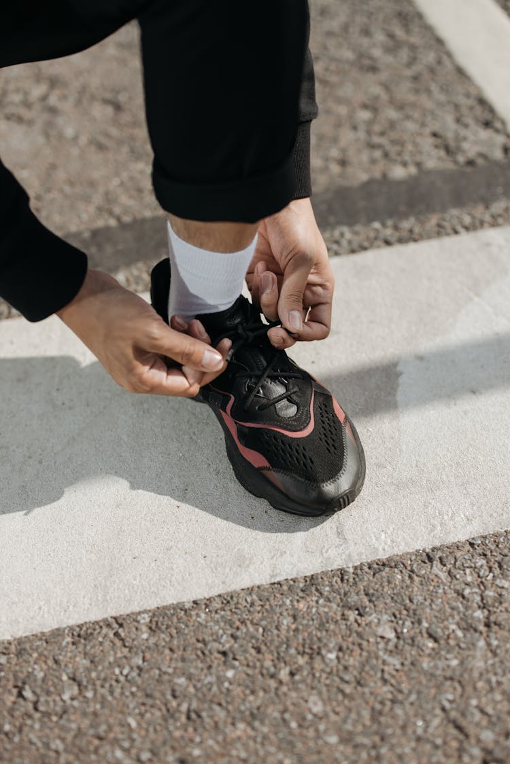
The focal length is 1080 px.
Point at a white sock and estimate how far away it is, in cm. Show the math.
Pixel: (204, 277)
Edge pixels: (170, 287), (249, 263)
Apparent size = √((249 - 170)² + (287 - 263)²) = 83 px
True size ≈ 7.5 cm
Distance from the camera = focal length × true size / apparent size = 1080 × 7.5 / 83 = 97.6 cm
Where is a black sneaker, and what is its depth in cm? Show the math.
Pixel: (275, 415)
Edge pixels: (166, 259), (341, 508)
Apparent size = √((341 - 166)² + (508 - 259)²) = 304 px
True size ≈ 28.9 cm
Distance from the camera = focal length × true size / apparent size = 1080 × 28.9 / 304 = 102.7 cm
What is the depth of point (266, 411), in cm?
101.7
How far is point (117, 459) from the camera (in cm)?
107.8
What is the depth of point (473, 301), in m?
1.20
